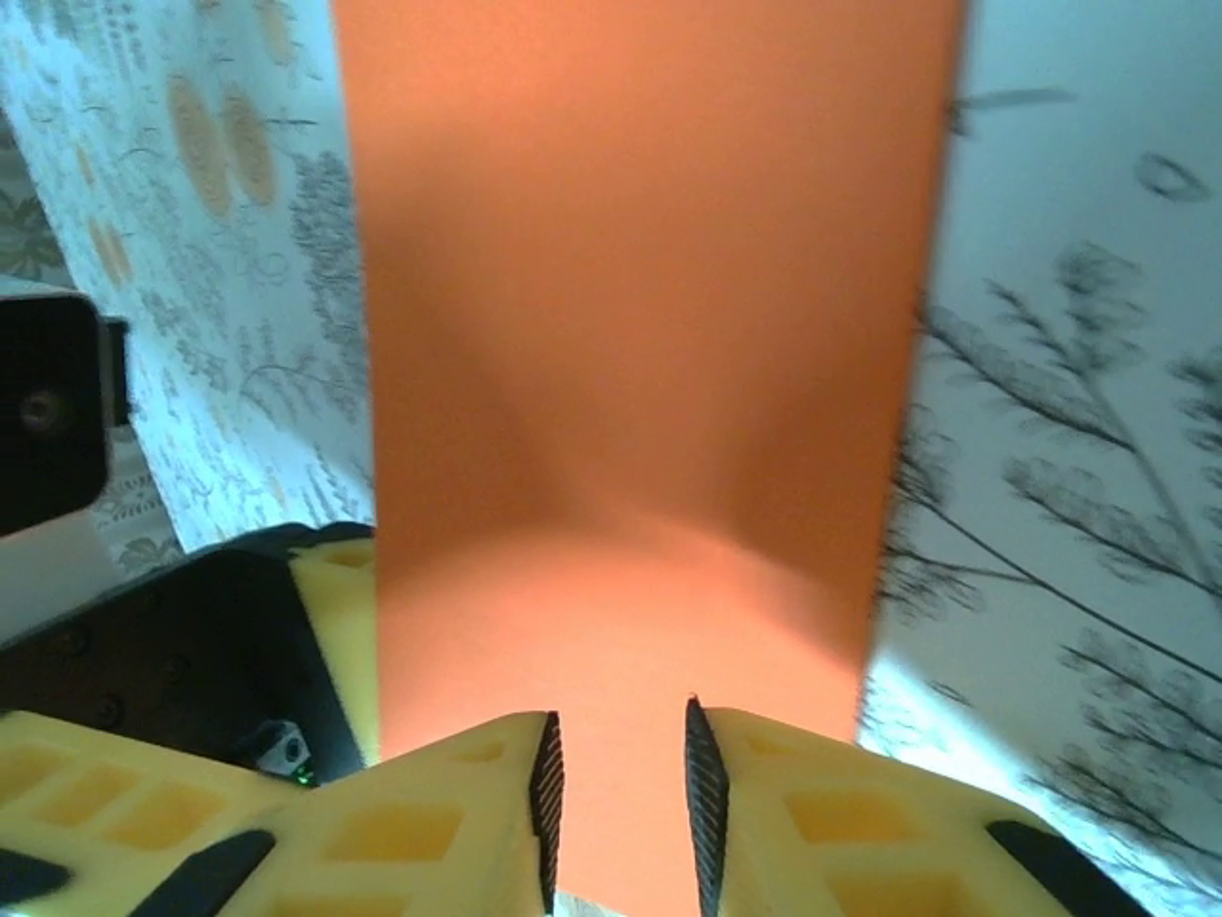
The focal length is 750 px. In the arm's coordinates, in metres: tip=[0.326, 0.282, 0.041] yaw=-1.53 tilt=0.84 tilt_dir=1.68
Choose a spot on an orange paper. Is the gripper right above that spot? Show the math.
Orange paper: pixel (646, 218)
Where the gripper would land: (766, 635)
Offset right in the picture: about -0.024 m
Offset up in the picture: about 0.057 m
Picture right, in the arm's axes = (cos(yaw), sin(yaw)) = (cos(-1.53), sin(-1.53)) = (0.041, -0.999)
Picture up, in the arm's axes = (-sin(yaw), cos(yaw)) = (0.999, 0.041)
Move = offset right * picture right + offset up * picture up = -0.024 * (0.041, -0.999) + 0.057 * (0.999, 0.041) = (0.056, 0.026) m
Target = tip + move = (0.326, 0.282) + (0.056, 0.026) = (0.382, 0.308) m
Distance to move = sqrt(0.056^2 + 0.026^2) = 0.062 m
Lined up (within 0.02 m)? 0.062 >= 0.02, so no
